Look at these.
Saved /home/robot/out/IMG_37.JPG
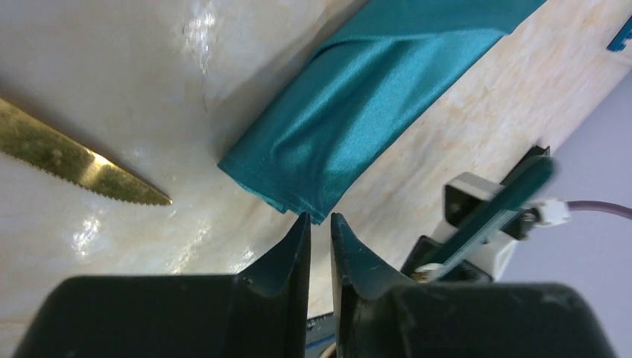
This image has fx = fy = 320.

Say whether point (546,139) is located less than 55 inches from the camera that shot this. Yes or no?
yes
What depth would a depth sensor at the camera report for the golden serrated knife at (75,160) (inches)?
4.2
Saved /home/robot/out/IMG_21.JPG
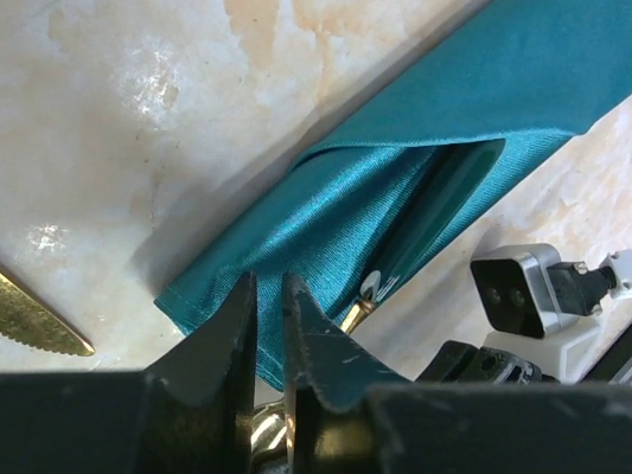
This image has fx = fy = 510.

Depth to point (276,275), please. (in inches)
6.7
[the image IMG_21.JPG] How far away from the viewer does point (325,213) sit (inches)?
6.7
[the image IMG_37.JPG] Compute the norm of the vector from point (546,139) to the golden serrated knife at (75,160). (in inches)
28.3
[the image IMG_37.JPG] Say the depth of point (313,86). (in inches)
5.5
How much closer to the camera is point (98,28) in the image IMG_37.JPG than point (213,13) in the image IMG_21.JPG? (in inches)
1.4
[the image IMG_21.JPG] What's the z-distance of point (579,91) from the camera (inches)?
8.0
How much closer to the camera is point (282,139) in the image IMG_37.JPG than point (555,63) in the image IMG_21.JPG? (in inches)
1.8
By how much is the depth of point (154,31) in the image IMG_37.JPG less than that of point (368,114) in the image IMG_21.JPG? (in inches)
2.7
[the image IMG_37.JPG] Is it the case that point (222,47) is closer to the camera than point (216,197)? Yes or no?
yes
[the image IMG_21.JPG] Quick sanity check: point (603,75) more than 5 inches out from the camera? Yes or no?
yes
